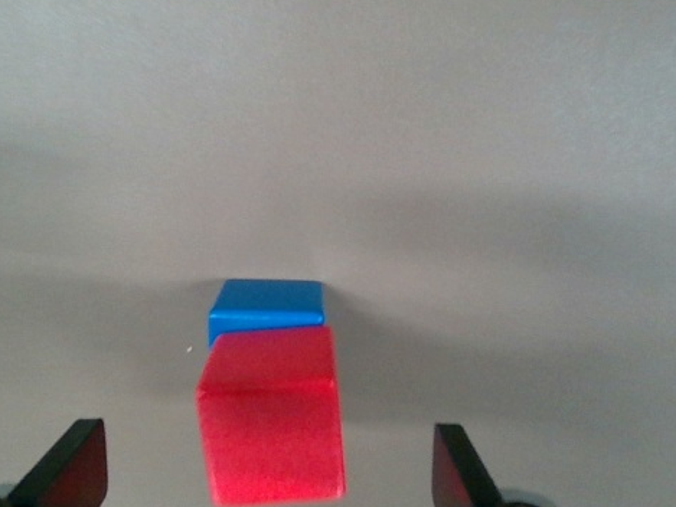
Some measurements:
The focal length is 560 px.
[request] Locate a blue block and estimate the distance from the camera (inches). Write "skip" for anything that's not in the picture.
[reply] x=265, y=304, 9.5 inches
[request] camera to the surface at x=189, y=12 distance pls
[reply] 9.6 inches
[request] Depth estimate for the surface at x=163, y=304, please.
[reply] 10.9 inches
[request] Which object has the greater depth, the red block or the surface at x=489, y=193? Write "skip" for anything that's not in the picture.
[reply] The surface at x=489, y=193
